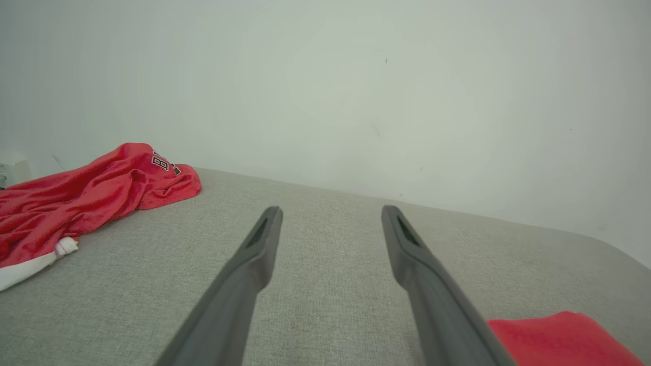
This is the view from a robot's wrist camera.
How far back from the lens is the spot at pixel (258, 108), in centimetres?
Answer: 63.5
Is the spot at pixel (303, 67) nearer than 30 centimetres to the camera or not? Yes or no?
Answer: no
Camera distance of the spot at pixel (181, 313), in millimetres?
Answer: 189
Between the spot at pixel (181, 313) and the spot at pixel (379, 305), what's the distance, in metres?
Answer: 0.164
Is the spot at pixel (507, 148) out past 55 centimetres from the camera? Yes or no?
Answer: yes
